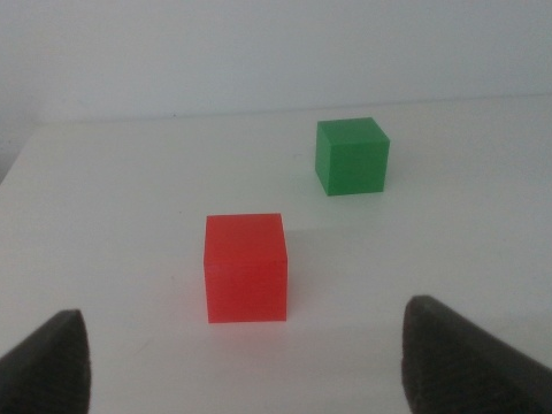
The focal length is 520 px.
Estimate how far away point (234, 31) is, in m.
0.568
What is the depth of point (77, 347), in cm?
10.8
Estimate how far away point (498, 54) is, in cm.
61.2
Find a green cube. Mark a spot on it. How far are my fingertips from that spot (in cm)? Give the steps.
Where the fingertips would meet: at (255, 334), depth ~ 11.9 cm
Green cube: at (352, 144), depth ~ 41.7 cm
Ahead = object depth - fingertip depth = 41.7 - 11.9 = 29.8 cm
Right of the fingertips ~ 8.7 cm
Down from the fingertips ~ -8.1 cm
Straight-line distance = sqrt(ahead**2 + right**2 + down**2) = sqrt(29.8**2 + 8.7**2 + (-8.1)**2) = 32.1 cm
